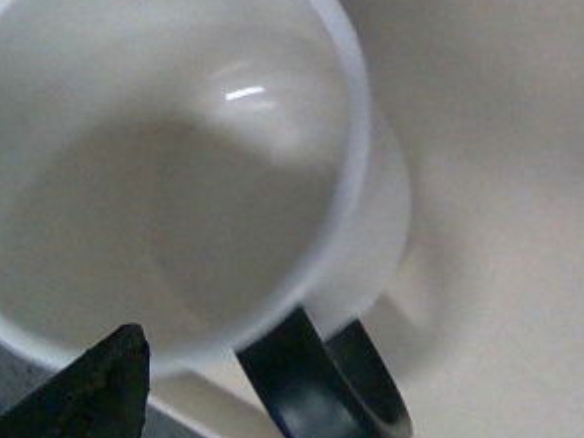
The point at (268, 221) — depth?
a. 21 inches
b. 2 inches
c. 4 inches
d. 9 inches
Answer: d
farther from camera: the point at (355, 212) than the point at (409, 407)?
a. Yes
b. No
Answer: b
distance from camera to the point at (22, 118)?
a. 7 inches
b. 27 inches
c. 14 inches
Answer: a
How far away does the point at (214, 337) sit from the point where this was shot?
a. 11 inches
b. 6 inches
Answer: b
How far into the scene is the point at (419, 353), counting from the camera?
a. 9 inches
b. 5 inches
Answer: a
